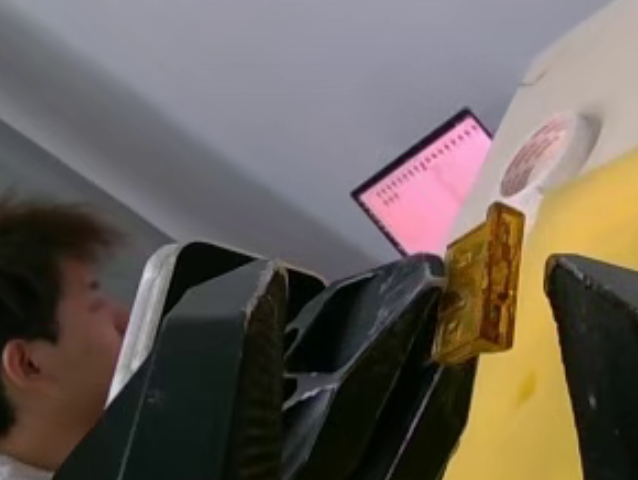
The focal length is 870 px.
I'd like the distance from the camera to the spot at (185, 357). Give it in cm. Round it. 7 cm
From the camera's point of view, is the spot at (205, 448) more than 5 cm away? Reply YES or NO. YES
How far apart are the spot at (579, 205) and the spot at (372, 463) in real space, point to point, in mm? 467 mm
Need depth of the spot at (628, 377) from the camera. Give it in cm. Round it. 8 cm
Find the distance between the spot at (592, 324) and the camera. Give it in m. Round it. 0.09 m
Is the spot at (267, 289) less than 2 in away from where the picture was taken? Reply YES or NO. NO
